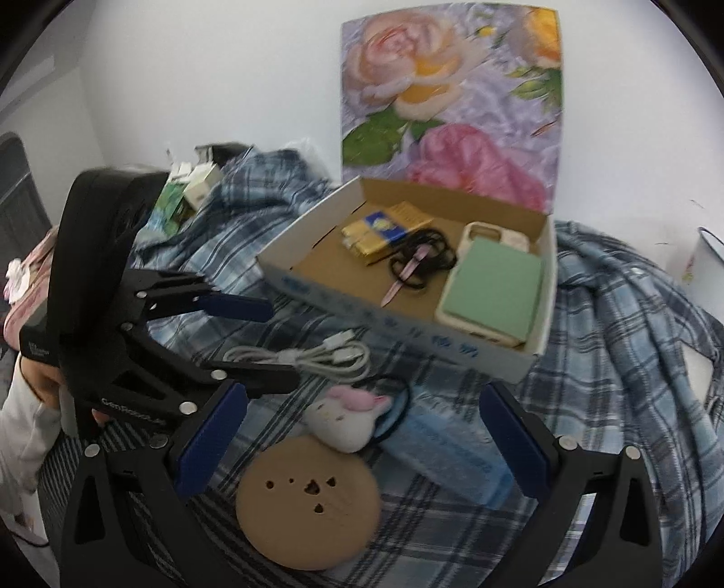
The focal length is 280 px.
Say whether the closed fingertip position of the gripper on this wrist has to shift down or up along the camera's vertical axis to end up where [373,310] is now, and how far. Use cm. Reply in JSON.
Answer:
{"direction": "up", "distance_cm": 3.1}

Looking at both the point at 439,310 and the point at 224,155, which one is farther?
the point at 224,155

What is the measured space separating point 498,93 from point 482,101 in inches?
0.86

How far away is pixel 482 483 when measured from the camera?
4.08 inches

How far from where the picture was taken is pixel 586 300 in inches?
7.31

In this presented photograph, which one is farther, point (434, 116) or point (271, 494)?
point (434, 116)

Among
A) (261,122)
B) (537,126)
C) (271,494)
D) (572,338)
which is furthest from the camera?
(261,122)

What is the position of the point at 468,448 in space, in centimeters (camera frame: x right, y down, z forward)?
(5.2, 7.1, 11.5)

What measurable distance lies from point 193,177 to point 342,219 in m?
0.339

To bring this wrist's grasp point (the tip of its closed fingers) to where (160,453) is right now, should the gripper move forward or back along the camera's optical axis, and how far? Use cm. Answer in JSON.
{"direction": "back", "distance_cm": 7.5}

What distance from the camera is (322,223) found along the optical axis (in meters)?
0.298

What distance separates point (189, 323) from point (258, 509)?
0.190 metres

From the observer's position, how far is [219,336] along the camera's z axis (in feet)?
0.722

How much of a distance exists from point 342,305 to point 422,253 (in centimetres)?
9.1

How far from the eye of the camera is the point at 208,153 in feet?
1.668

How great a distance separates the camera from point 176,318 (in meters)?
0.255

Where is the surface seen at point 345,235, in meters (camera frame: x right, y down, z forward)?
(-0.017, -0.068, 0.281)

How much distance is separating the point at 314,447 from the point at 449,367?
10.4 cm

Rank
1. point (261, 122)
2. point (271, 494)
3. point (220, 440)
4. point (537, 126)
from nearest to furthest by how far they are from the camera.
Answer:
point (220, 440)
point (271, 494)
point (537, 126)
point (261, 122)

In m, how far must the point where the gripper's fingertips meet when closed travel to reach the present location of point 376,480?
0.065

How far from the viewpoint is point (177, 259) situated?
32.0 centimetres

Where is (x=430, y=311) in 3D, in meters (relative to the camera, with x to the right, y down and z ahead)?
(0.054, 0.007, 0.215)

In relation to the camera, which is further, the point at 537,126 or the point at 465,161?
the point at 465,161

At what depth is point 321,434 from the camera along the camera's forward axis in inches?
5.33

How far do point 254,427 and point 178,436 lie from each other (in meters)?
0.113

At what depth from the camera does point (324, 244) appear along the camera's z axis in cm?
30.1

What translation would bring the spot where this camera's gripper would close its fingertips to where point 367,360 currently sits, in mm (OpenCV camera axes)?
(3, 3, 56)
